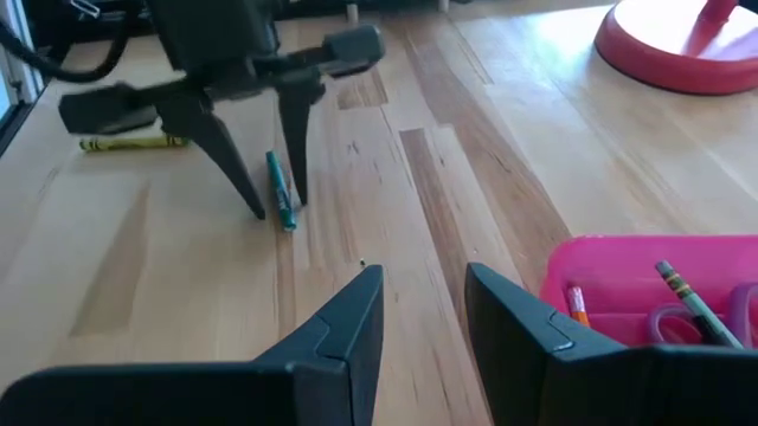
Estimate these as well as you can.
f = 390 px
1. Lining up with the yellow crayon at pixel (130, 143) — what's the left/right and up/down move for the gripper?
A: 215 mm right, then 2 mm up
B: 215 mm left, then 2 mm up
B
2. Approach-axis distance from fingertips to the yellow crayon at pixel (130, 143), please.
A: 99 mm
B: 207 mm
B
